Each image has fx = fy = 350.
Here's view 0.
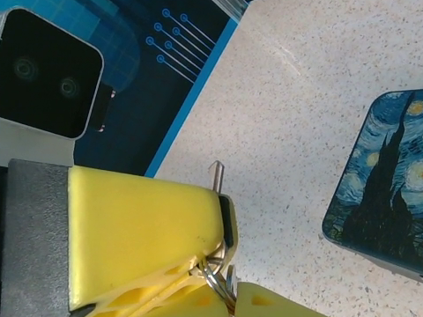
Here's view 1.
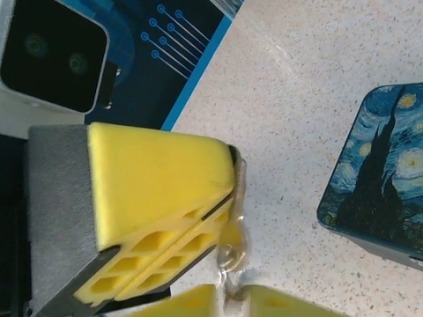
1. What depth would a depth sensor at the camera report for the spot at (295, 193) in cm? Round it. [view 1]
40 cm
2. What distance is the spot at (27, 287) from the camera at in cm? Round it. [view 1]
11 cm
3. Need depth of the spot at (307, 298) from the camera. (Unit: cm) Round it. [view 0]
32 cm
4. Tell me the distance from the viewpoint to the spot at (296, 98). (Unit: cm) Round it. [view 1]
48 cm
